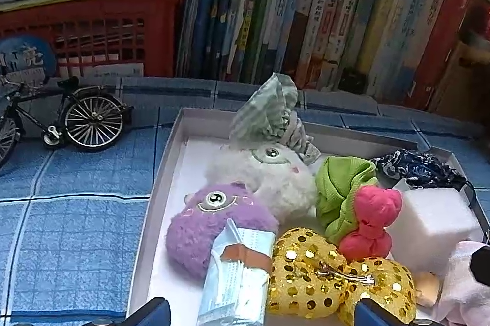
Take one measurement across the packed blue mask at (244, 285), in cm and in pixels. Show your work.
Real size ≈ 3.8 cm
Edge pixels: (204, 280), (267, 289)
Size in the image = √((267 − 204)² + (289 − 280)²) = 64 px
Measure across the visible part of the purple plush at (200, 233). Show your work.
Real size ≈ 7.7 cm
Edge pixels: (167, 255), (256, 198)
Size in the image = √((256 − 167)² + (255 − 198)²) = 106 px
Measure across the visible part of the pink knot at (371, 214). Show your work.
Real size ≈ 5.5 cm
Edge pixels: (361, 259), (379, 186)
Size in the image = √((379 − 361)² + (259 − 186)²) = 75 px
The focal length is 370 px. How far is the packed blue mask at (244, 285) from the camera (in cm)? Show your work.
Distance = focal length × real size ÷ size in the image = 370 × 3.8 ÷ 64 = 22.0 cm
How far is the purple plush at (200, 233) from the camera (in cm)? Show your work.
Distance = focal length × real size ÷ size in the image = 370 × 7.7 ÷ 106 = 26.9 cm
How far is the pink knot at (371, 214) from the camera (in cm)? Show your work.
Distance = focal length × real size ÷ size in the image = 370 × 5.5 ÷ 75 = 27.1 cm
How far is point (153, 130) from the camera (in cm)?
36.6
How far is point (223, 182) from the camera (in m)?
0.282
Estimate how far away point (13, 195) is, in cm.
26.9
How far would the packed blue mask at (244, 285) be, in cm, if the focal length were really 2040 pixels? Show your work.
Distance = focal length × real size ÷ size in the image = 2040 × 3.8 ÷ 64 = 121.1 cm
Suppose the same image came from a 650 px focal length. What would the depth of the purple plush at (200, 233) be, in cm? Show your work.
Distance = focal length × real size ÷ size in the image = 650 × 7.7 ÷ 106 = 47.2 cm
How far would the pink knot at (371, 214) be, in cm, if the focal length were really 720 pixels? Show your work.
Distance = focal length × real size ÷ size in the image = 720 × 5.5 ÷ 75 = 52.8 cm
